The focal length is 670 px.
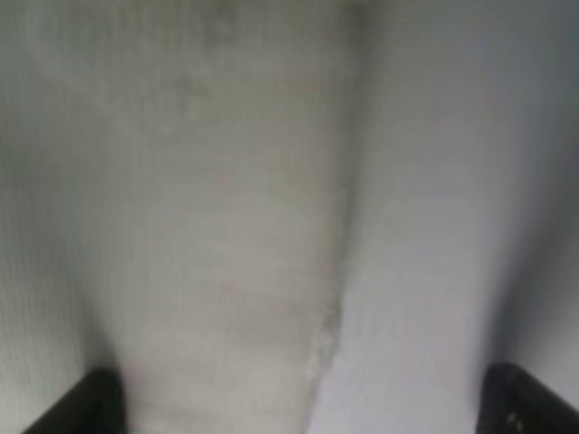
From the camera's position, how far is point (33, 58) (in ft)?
0.319

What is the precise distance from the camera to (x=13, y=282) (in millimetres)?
112

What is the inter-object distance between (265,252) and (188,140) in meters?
0.023

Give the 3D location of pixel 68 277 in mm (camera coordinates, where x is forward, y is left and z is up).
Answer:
(112, 37, -10)

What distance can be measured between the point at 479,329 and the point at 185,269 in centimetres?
5.2

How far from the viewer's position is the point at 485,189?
0.356ft

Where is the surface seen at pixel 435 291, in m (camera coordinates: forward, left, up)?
(0.115, -0.025, -0.013)

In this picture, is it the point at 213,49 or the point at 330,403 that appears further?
the point at 330,403

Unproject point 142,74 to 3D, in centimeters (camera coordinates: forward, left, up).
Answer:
(9.9, 2.2, 2.1)

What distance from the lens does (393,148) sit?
10.5cm

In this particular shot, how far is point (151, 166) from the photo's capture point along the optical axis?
0.343ft

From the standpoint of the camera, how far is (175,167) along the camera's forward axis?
10.5cm

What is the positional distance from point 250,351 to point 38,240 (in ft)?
0.134

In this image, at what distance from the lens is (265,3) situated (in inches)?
3.77

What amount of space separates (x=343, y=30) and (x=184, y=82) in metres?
0.024

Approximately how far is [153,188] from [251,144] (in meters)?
0.017

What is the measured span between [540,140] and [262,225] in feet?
0.148

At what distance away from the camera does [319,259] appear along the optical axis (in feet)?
0.368

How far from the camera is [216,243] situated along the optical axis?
11.0 centimetres
